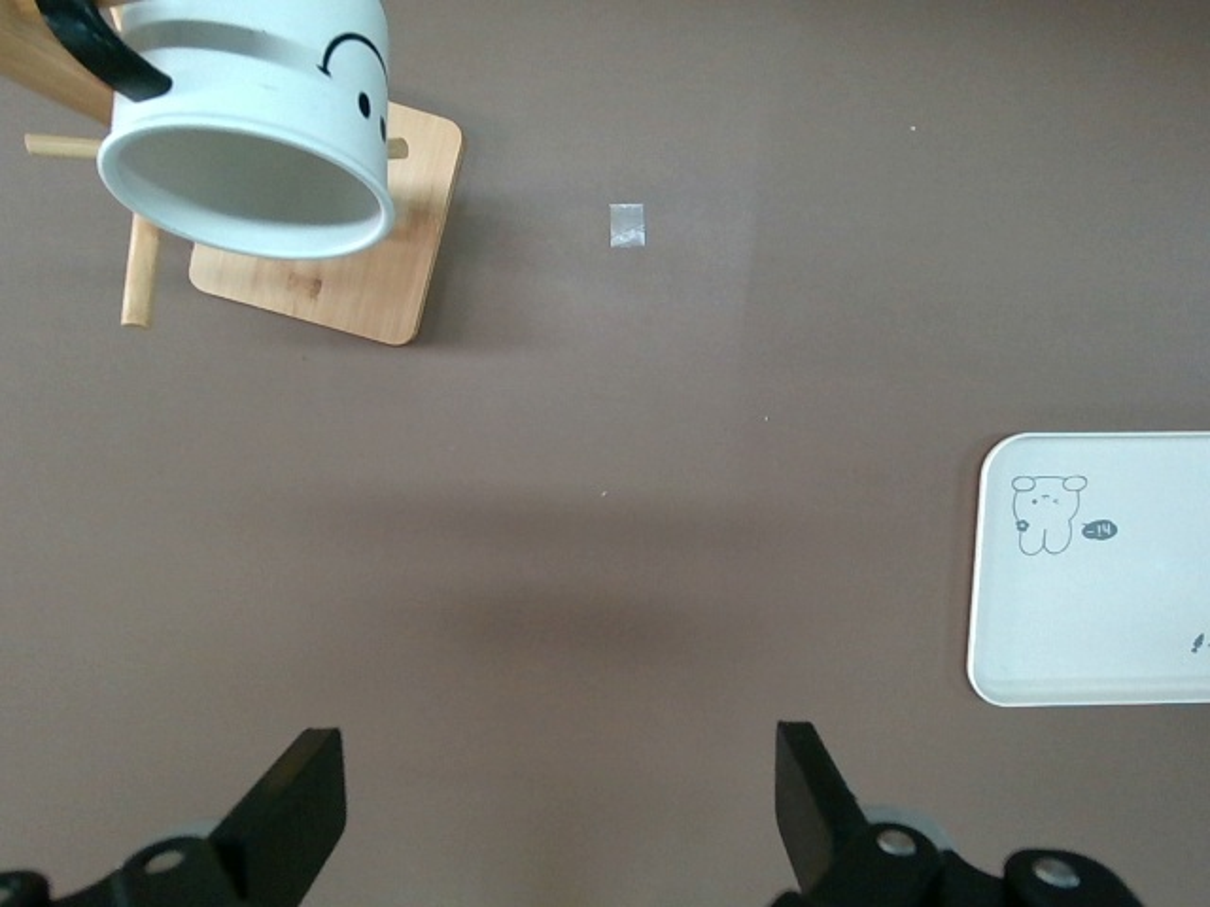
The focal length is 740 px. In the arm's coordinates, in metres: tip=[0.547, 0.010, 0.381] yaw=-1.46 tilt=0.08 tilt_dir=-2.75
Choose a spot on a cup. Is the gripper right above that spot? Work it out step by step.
Cup: at (224, 123)
Going straight down, the gripper lands at: (585, 461)
Offset right in the image ≈ -0.102 m
Offset up in the image ≈ 0.157 m
Image right, in the arm's axes = (cos(yaw), sin(yaw)) = (cos(-1.46), sin(-1.46)) = (0.111, -0.994)
Image up, in the arm's axes = (-sin(yaw), cos(yaw)) = (0.994, 0.111)
Move = offset right · image right + offset up · image up = -0.102 · (0.111, -0.994) + 0.157 · (0.994, 0.111) = (0.145, 0.119) m
Target = tip + move = (0.547, 0.010) + (0.145, 0.119) = (0.692, 0.129) m
Length of the move = √(0.145² + 0.119²) = 0.188 m
Lined up (within 0.02 m)? 0.188 ≥ 0.02, so no
